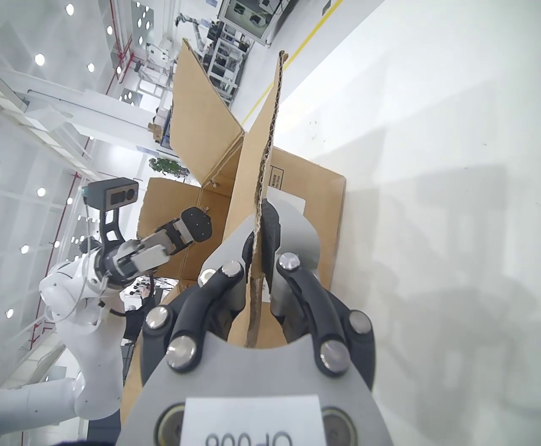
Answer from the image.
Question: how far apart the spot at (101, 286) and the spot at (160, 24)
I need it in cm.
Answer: 728.1

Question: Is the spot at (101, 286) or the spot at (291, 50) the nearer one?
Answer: spot at (101, 286)

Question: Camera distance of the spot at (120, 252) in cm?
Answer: 25.7

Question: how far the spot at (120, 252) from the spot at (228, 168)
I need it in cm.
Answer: 20.7

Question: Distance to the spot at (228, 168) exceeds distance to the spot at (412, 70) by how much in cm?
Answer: 14.2

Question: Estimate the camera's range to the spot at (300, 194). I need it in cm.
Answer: 25.4

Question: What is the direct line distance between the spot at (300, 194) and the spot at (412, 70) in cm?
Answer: 19.8

